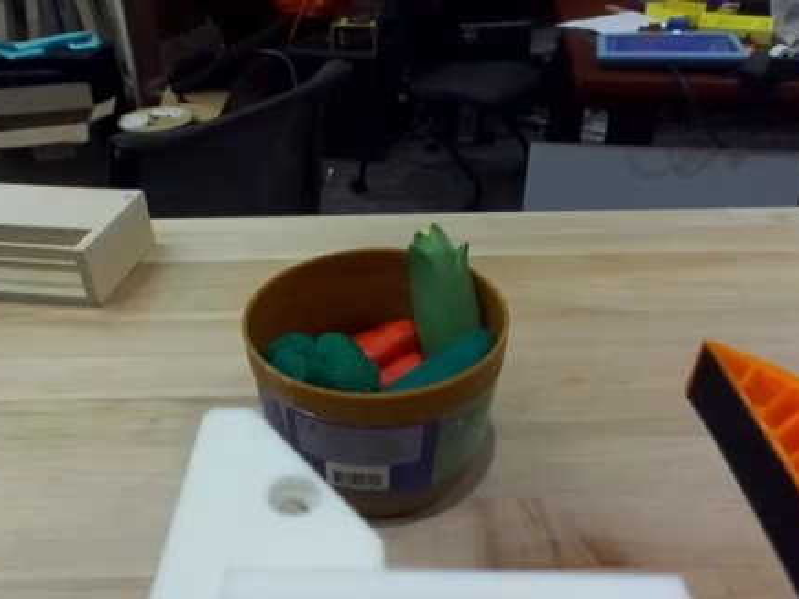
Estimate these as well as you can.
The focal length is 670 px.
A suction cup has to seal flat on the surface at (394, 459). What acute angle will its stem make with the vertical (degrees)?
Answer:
86°
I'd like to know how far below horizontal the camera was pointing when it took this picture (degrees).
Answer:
33°
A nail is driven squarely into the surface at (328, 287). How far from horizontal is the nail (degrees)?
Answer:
3°
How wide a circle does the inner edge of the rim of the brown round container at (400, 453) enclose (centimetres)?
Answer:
13 centimeters
